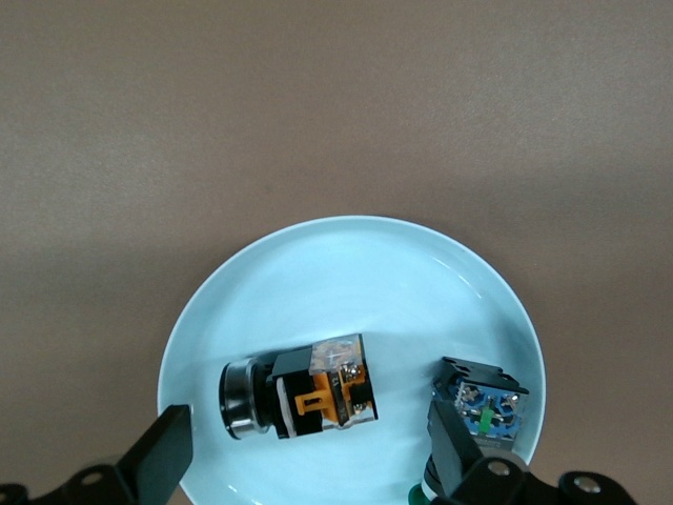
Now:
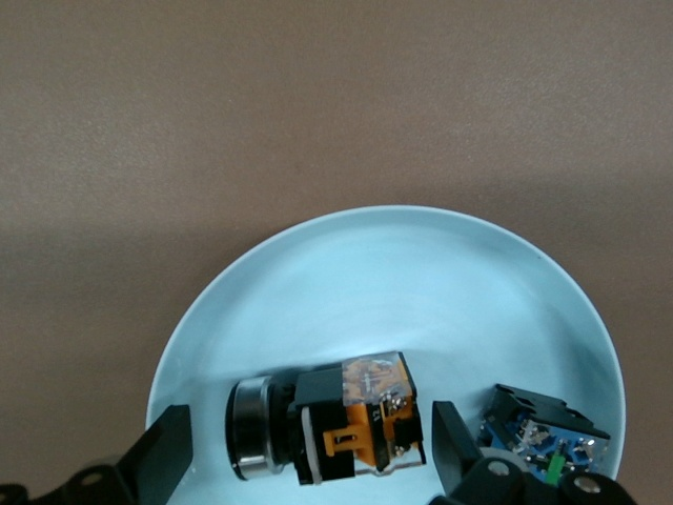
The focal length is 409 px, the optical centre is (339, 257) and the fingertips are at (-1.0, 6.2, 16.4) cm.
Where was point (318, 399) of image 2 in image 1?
[290, 371]
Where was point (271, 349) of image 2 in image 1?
[256, 336]
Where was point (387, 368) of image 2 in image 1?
[348, 346]
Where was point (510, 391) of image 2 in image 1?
[453, 362]
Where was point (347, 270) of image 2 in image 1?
[314, 269]
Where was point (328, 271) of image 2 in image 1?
[298, 271]
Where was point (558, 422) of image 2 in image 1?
[488, 383]
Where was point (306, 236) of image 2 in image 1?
[277, 243]
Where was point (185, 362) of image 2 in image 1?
[186, 350]
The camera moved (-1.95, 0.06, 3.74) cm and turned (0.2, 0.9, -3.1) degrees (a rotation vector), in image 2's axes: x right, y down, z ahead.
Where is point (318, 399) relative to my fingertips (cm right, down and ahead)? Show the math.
Match in image 1: (290, 371)
Lens distortion: small
Without the rotation = (290, 371) rotated by (-0.2, -0.9, 3.1) degrees = (277, 370)
Parallax in x = 277 − 318 = -41 px
Pixels from centre = 277 − 339 = -62 px
Depth = (focal length × move right − pixels from centre × move ahead) ÷ parallax = (409 × (-1.95) − (-62) × 3.74) ÷ (-41) = (-797.55 − (-231.88)) ÷ (-41) = -565.67 ÷ (-41) = 13.8 cm
Right of the camera = (x − centre x) × depth ÷ focal length = (318 − 339) × 13.8 ÷ 409 = -0.7 cm
Down from the camera = (y − centre y) × depth ÷ focal length = (399 − 257) × 13.8 ÷ 409 = 4.8 cm
Offset = (right, down, depth) − fingertips = (-0.7, 4.8, 13.8) − (-1.0, 6.2, 16.4) = (0.3, -1.4, -2.6) cm
Would closing now pinch that exact spot? maybe
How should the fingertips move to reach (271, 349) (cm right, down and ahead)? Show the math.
Match in image 1: (256, 336)
Lens distortion: small
Without the rotation = (256, 336) rotated by (-0.2, -0.9, 3.1) degrees = (245, 333)
Parallax in x = 245 − 271 = -26 px
Pixels from centre = 245 − 339 = -94 px
Depth = (focal length × move right − pixels from centre × move ahead) ÷ parallax = (409 × (-1.95) − (-94) × 3.74) ÷ (-26) = (-797.55 − (-351.56)) ÷ (-26) = -445.99 ÷ (-26) = 17.2 cm
Right of the camera = (x − centre x) × depth ÷ focal length = (271 − 339) × 17.2 ÷ 409 = -2.9 cm
Down from the camera = (y − centre y) × depth ÷ focal length = (349 − 257) × 17.2 ÷ 409 = 3.9 cm
Offset = (right, down, depth) − fingertips = (-2.9, 3.9, 17.2) − (-1.0, 6.2, 16.4) = (-1.9, -2.3, 0.8) cm
Would closing now pinch that exact spot? no
